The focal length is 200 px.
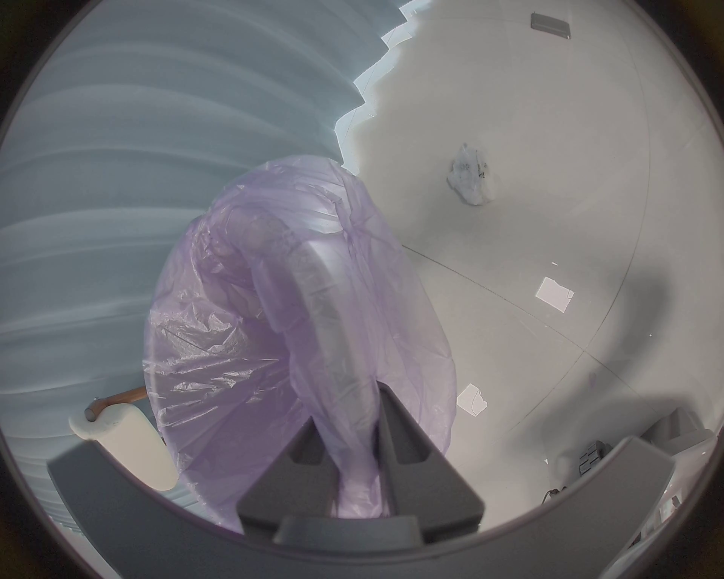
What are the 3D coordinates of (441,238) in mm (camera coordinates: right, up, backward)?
(181, 118, -410)

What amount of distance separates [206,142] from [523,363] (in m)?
0.820

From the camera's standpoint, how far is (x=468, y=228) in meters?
0.371

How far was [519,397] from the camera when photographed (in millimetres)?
326

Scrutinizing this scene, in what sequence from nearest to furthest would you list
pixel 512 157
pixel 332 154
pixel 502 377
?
pixel 512 157, pixel 502 377, pixel 332 154

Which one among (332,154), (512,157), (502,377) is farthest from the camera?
(332,154)

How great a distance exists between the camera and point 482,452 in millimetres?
373

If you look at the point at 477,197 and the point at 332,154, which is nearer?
the point at 477,197

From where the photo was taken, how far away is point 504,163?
0.300 meters

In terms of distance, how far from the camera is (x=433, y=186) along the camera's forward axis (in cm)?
40.1

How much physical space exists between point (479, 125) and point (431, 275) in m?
0.369

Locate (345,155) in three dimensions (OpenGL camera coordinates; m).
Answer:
(-0.049, 0.427, -0.540)

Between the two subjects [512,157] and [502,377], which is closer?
[512,157]

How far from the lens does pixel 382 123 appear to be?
0.445 metres

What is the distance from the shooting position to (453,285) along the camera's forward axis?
40.7 cm

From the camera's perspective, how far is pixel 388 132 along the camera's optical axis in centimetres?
44.1

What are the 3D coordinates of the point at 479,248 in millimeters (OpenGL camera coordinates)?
(248, 89, -363)

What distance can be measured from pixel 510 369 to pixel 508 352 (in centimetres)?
4.2

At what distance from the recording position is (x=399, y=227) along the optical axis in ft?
1.534

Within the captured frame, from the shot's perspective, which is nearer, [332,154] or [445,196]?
[445,196]

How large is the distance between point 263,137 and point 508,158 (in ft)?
1.720

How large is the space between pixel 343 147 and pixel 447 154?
34.2cm

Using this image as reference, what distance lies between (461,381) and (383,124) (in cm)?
71.1
